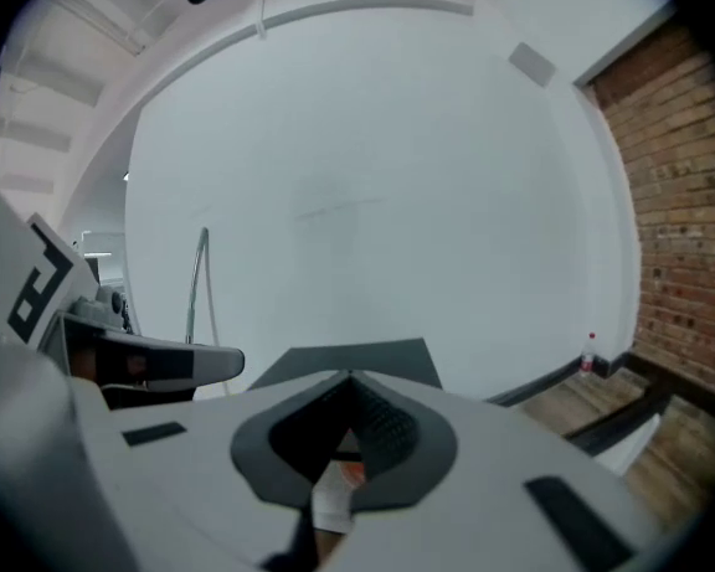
Question: Say the depth of the surface at (339, 268). Reply in plain English.
Answer: About 57.7 centimetres.

Question: Say the depth of the surface at (488, 258). Reply in plain English.
Answer: About 54.7 centimetres.

Question: Say the depth of the surface at (281, 185). Reply in plain English.
Answer: About 55.0 centimetres.

Question: Say the depth of the surface at (279, 241). Reply in plain English.
Answer: About 57.6 centimetres.

Question: Say the depth of the surface at (472, 391). Reply in plain English.
Answer: About 60.9 centimetres.

Question: Say the depth of the surface at (323, 159). Reply in plain English.
Answer: About 53.1 centimetres.

Question: How far away from the viewer does the surface at (227, 122) sit? Reply in plain English.
Answer: The camera is 51.6 centimetres from the surface at (227, 122).

Question: Any idea how far the surface at (488, 258) is from the surface at (279, 241)? Reply in plain English.
Answer: My estimate is 69.2 centimetres.

